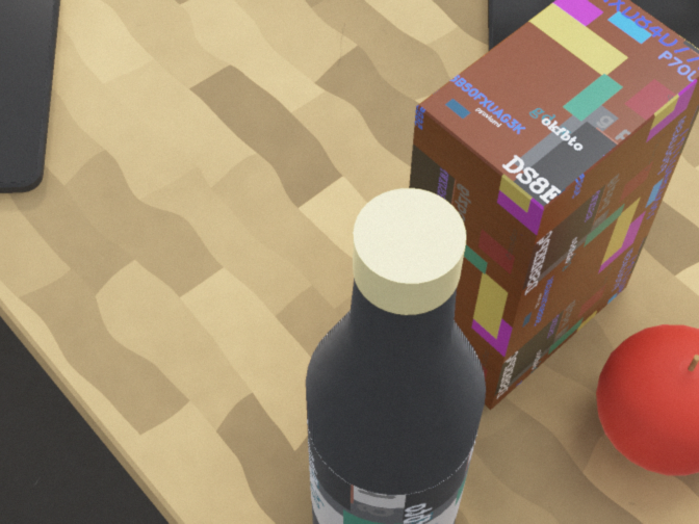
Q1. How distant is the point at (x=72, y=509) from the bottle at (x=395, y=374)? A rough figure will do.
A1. The distance of the bottle at (x=395, y=374) from the point at (x=72, y=509) is about 91 centimeters.

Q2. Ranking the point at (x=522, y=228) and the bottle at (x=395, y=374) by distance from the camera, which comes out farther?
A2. Between the point at (x=522, y=228) and the bottle at (x=395, y=374), the object deeper in the scene is the point at (x=522, y=228).

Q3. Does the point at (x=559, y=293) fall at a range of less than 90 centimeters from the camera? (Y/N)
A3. Y

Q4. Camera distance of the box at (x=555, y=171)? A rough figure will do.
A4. The box at (x=555, y=171) appears at a camera distance of 41 centimeters.

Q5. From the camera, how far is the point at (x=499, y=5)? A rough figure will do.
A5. The point at (x=499, y=5) sits 66 centimeters from the camera.

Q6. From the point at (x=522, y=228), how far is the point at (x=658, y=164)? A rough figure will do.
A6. Going straight from the point at (x=522, y=228) to the point at (x=658, y=164) covers 8 centimeters.

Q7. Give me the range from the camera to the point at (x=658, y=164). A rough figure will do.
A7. The point at (x=658, y=164) lies at roughly 47 centimeters from the camera.

